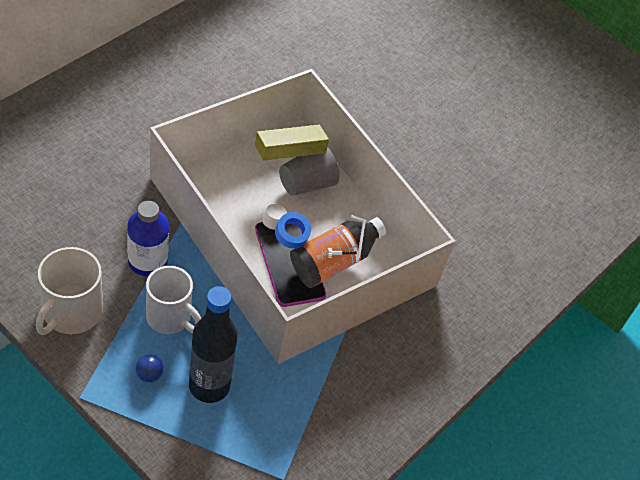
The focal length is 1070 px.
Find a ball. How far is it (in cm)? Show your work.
Location: (149, 368)
Edge pixels: (150, 354), (150, 382)
Apparent size = 382 - 354 = 28 px
Real size ~ 3.9 cm
Depth = focal length * real size / apparent size = 1070 * 3.9 / 28 = 149.0 cm
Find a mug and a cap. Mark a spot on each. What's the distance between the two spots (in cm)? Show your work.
Mug: at (69, 280), depth ~ 159.6 cm
Cap: at (273, 215), depth ~ 168.7 cm
Offset across the image ~ 31.6 cm
Depth offset = 168.7 - 159.6 = 9.1 cm
Distance = sqrt(offset across the image**2 + depth offset**2) = sqrt(31.6**2 + 9.1**2) = 32.9 cm
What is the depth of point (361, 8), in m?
2.073
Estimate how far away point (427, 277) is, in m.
1.651
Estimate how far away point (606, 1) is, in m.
2.093
